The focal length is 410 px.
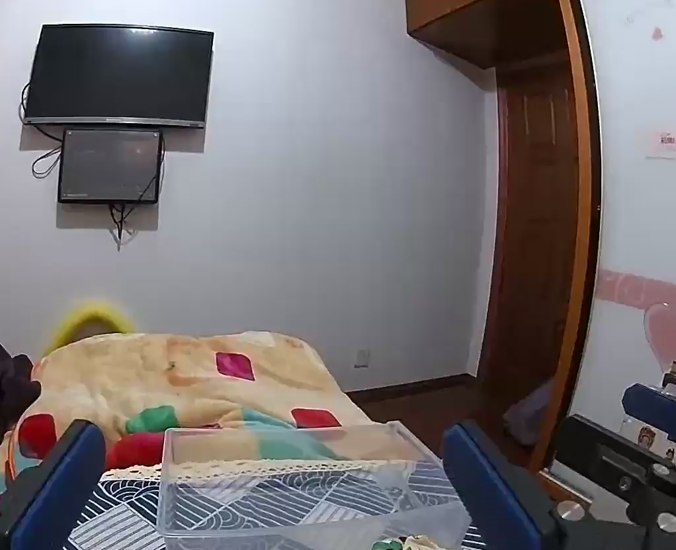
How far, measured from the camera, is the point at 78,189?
48.60 inches

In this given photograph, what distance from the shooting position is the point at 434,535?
0.285 m

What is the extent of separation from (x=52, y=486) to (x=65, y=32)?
1.731 metres

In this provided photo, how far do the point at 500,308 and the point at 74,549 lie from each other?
2.393 metres

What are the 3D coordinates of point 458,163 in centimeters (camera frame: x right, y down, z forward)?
(71.1, -64.5, 224.1)

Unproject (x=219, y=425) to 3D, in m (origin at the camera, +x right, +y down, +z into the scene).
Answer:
(-0.186, 0.241, 0.601)

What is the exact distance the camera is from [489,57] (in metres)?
2.108

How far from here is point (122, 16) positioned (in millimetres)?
1264

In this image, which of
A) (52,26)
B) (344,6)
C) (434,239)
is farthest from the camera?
(434,239)

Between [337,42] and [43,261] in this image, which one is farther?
[337,42]

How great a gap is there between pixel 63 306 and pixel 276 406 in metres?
1.108

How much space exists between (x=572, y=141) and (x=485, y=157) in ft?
2.040

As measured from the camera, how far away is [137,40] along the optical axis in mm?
1260

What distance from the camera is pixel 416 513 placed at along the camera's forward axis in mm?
271

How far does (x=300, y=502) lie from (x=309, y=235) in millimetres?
1502

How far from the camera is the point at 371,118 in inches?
75.02

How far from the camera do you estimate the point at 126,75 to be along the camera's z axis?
1.264 m

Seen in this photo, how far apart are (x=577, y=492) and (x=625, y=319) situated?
2.058 feet

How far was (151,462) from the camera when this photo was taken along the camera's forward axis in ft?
1.526

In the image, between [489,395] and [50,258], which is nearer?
[50,258]

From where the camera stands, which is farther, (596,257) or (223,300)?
(223,300)

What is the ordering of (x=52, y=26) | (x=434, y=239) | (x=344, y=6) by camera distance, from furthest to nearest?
(x=434, y=239)
(x=344, y=6)
(x=52, y=26)

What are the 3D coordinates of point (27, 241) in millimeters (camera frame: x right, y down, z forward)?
(-1153, -153, 1208)
